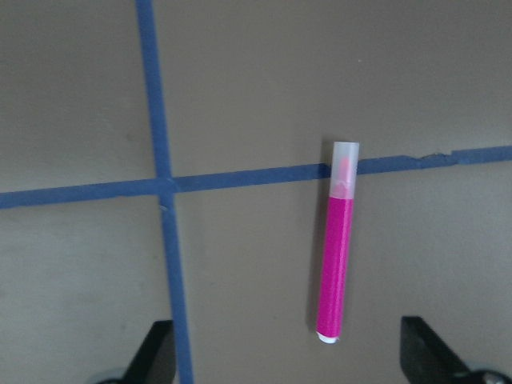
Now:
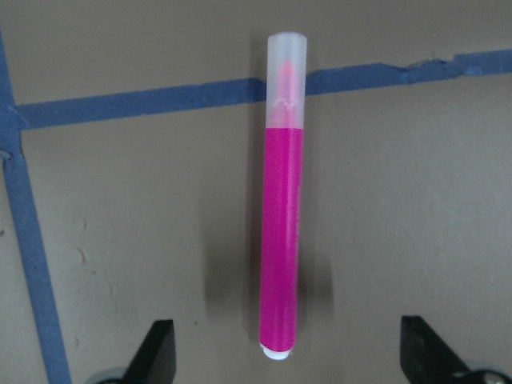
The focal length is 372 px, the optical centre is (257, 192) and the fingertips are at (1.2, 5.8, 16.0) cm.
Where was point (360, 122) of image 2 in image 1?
[388, 193]
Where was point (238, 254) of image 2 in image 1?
[305, 275]
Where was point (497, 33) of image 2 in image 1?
[480, 137]
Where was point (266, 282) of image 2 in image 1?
[324, 293]
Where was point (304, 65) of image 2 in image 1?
[356, 160]
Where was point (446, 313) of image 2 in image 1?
[439, 316]
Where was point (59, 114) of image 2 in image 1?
[199, 184]
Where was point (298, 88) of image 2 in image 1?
[352, 174]
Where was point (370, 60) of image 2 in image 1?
[397, 153]
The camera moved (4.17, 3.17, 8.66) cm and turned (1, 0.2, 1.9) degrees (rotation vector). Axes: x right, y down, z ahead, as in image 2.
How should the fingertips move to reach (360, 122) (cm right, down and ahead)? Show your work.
Match in image 1: (388, 193)
Lens distortion: small
Without the rotation = (388, 193) rotated by (-1, -0.2, -1.9) degrees = (387, 195)
Parallax in y = 195 - 122 = 73 px
Pixels from centre = 195 - 192 = 3 px
Depth = (focal length * move down - pixels from centre * move ahead) / parallax = (372 * 3.17 - 3 * 8.66) / 73 = (1179.24 - 25.98) / 73 = 1153.26 / 73 = 15.8 cm
Right of the camera = (x - centre x) * depth / focal length = (360 - 257) * 15.8 / 372 = 4.4 cm
Down from the camera = (y - centre y) * depth / focal length = (122 - 192) * 15.8 / 372 = -3.0 cm
Offset = (right, down, depth) - fingertips = (4.4, -3.0, 15.8) - (1.2, 5.8, 16.0) = (3.2, -8.8, -0.2) cm
Would closing now pinch that exact spot? no
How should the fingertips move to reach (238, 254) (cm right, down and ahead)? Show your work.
Match in image 1: (305, 275)
Lens distortion: small
Without the rotation = (305, 275) rotated by (-1, -0.2, -1.9) degrees = (307, 280)
Parallax in x = 307 - 238 = 69 px
Pixels from centre = 307 - 257 = 50 px
Depth = (focal length * move right - pixels from centre * move ahead) / parallax = (372 * 4.17 - 50 * 8.66) / 69 = (1551.24 - 433) / 69 = 1118.24 / 69 = 16.2 cm
Right of the camera = (x - centre x) * depth / focal length = (238 - 257) * 16.2 / 372 = -0.8 cm
Down from the camera = (y - centre y) * depth / focal length = (254 - 192) * 16.2 / 372 = 2.7 cm
Offset = (right, down, depth) - fingertips = (-0.8, 2.7, 16.2) - (1.2, 5.8, 16.0) = (-2.0, -3.1, 0.2) cm
Would closing now pinch that exact spot? no
